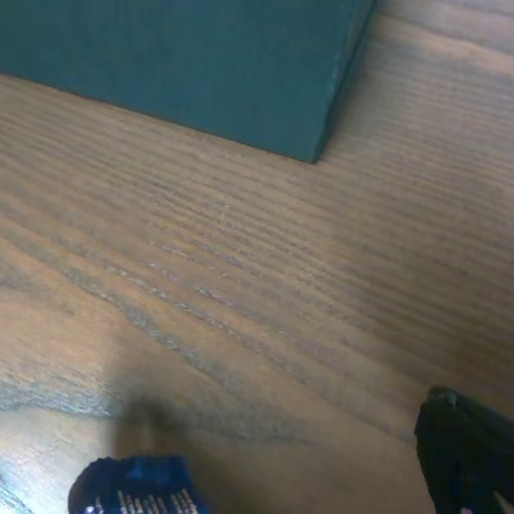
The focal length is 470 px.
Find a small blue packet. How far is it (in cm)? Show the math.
Position in the image: (139, 484)
Edge pixels: (73, 485), (192, 485)
Size in pixels = 192 − 73 = 119 px
Physical size ≈ 3.1 cm
Depth = focal length × physical size / size in pixels = 470 × 3.1 / 119 = 12.2 cm
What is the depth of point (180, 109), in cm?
19.1
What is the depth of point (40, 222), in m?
0.182
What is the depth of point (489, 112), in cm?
19.6
